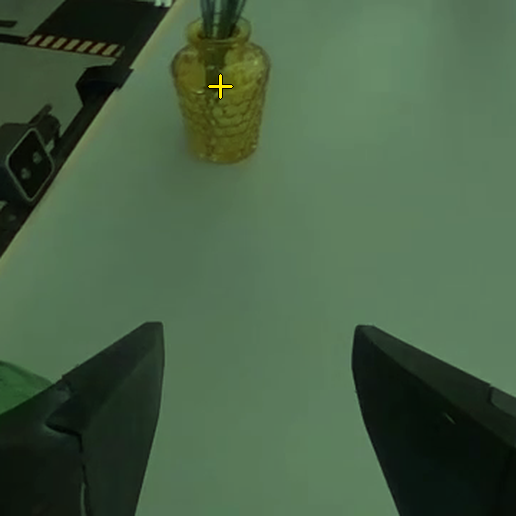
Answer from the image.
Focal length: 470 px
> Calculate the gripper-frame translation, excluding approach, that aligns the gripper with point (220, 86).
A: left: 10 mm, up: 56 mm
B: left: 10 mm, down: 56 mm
A
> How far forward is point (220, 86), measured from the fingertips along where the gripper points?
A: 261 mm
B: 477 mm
A
